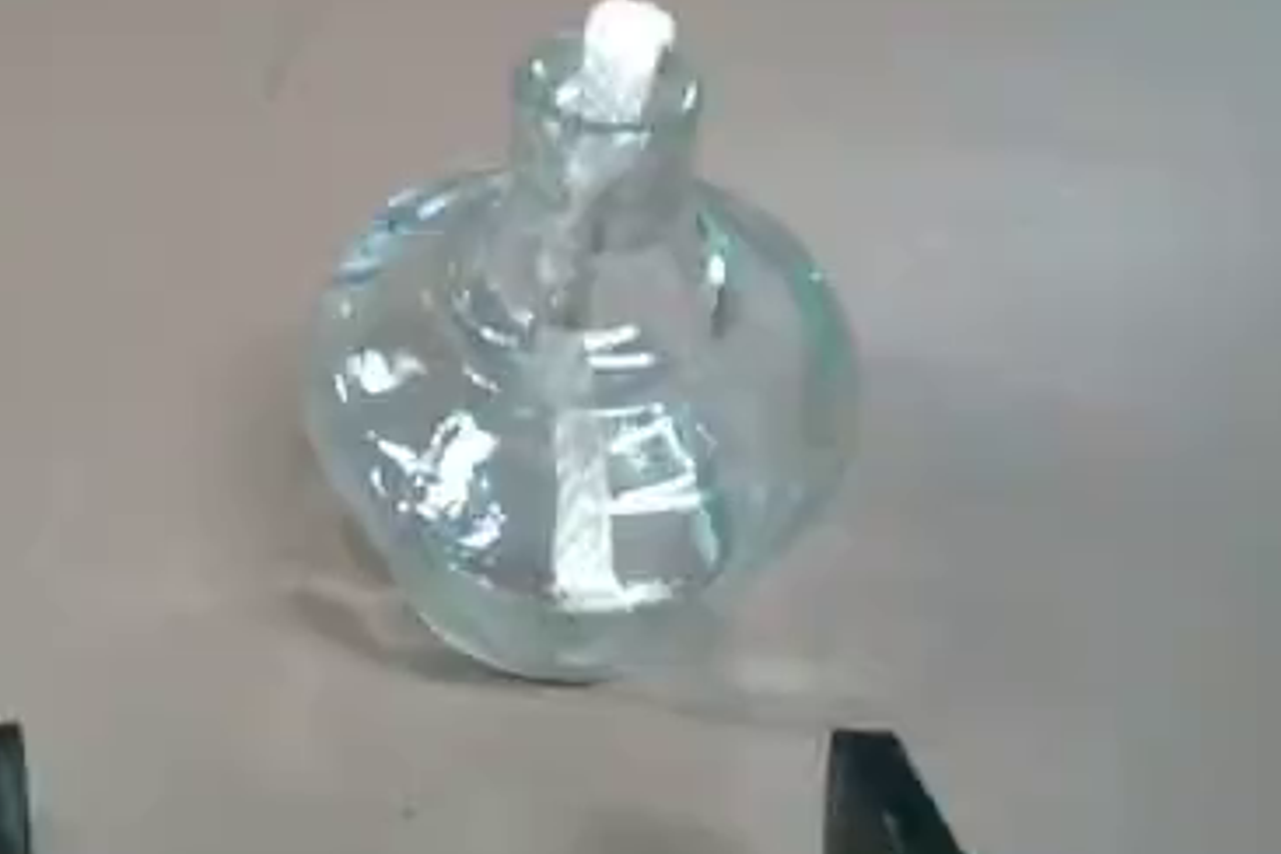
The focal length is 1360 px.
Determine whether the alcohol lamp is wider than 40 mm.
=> yes
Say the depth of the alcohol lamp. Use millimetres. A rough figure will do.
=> 186 mm
